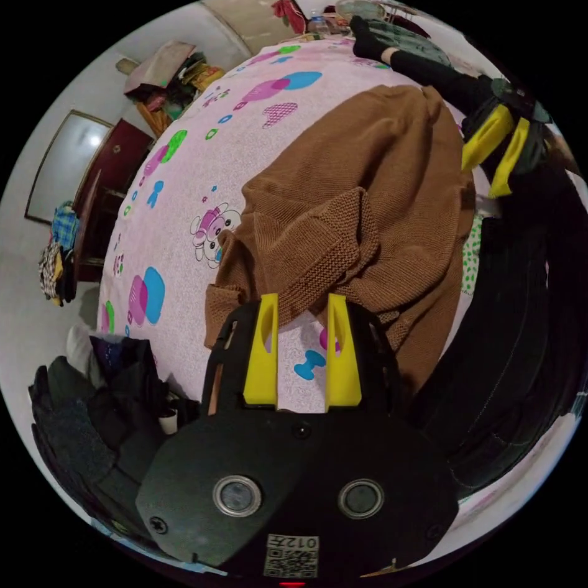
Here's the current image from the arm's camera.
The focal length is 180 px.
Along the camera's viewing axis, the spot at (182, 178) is 34.6 cm out.
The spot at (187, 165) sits 34.5 cm from the camera.
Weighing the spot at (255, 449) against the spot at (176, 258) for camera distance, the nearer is the spot at (255, 449).
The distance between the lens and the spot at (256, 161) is 27.6 cm.
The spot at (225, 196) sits 29.6 cm from the camera.
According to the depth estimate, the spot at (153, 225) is 38.0 cm from the camera.
